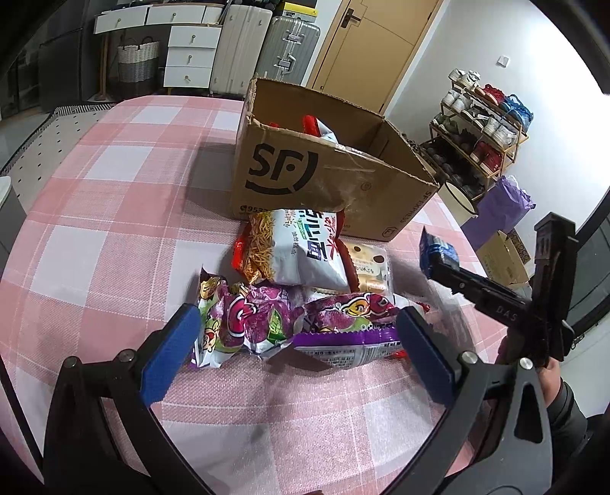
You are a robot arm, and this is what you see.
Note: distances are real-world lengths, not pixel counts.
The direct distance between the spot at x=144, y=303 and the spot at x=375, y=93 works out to 3.206 m.
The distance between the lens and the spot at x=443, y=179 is 1.807 m.
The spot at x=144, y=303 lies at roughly 0.167 m from the camera.
